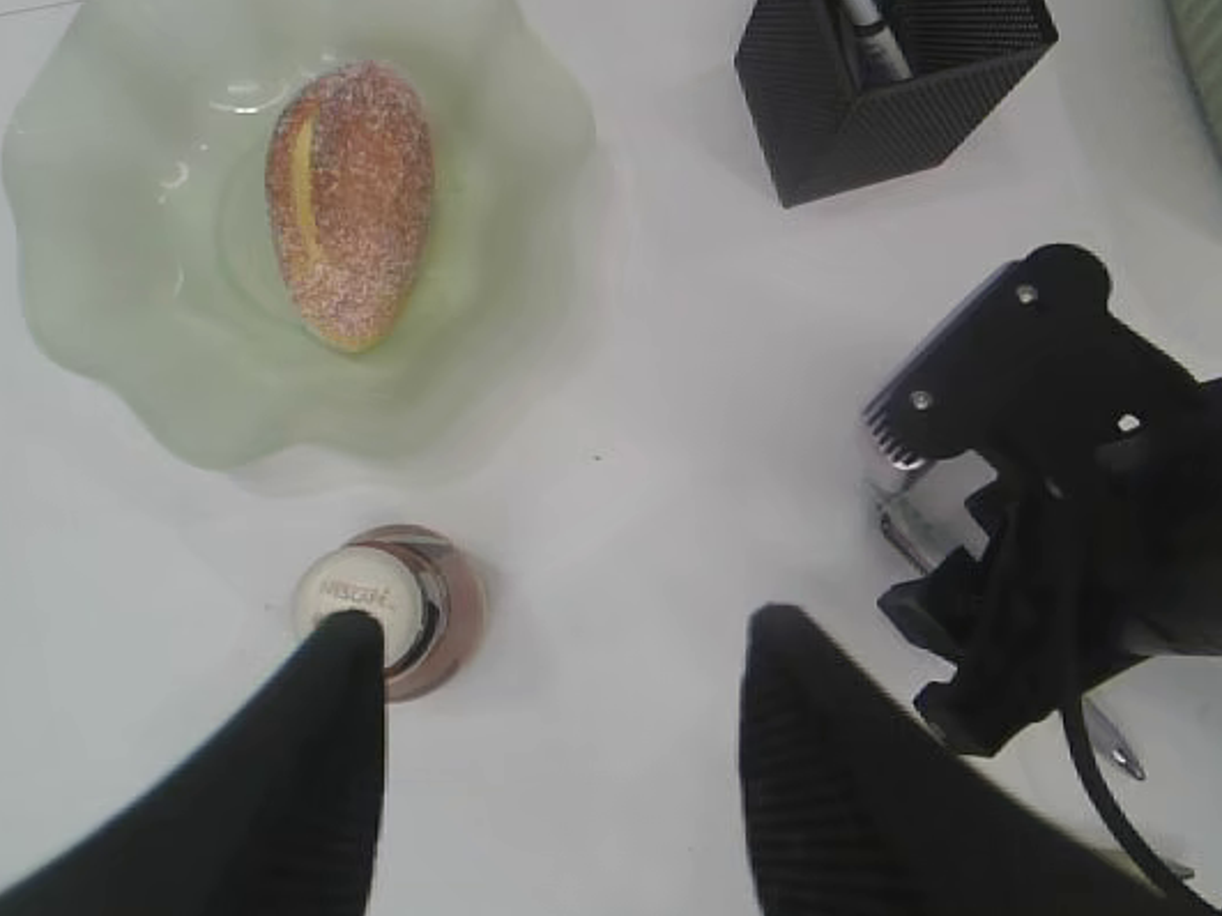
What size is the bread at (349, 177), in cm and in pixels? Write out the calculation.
Actual span ≈ 10.9 cm
Edges: (349, 67), (349, 353)
Span in pixels = 353 − 67 = 286 px
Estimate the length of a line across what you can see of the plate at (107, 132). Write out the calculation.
Actual span ≈ 21.4 cm
Edges: (9, 204), (588, 170)
Span in pixels = √((588 − 9)² + (204 − 170)²) = 580 px
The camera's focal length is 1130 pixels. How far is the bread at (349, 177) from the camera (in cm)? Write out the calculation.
Distance = focal length × actual span / span in pixels = 1130 × 10.9 / 286 = 43.1 cm
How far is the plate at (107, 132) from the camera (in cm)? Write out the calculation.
Distance = focal length × actual span / span in pixels = 1130 × 21.4 / 580 = 41.7 cm
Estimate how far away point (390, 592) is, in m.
0.285
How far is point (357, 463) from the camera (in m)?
0.459
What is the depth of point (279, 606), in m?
0.447
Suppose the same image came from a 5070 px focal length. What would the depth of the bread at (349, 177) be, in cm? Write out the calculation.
Distance = focal length × actual span / span in pixels = 5070 × 10.9 / 286 = 193.2 cm
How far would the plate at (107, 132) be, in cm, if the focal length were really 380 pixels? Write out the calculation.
Distance = focal length × actual span / span in pixels = 380 × 21.4 / 580 = 14.0 cm
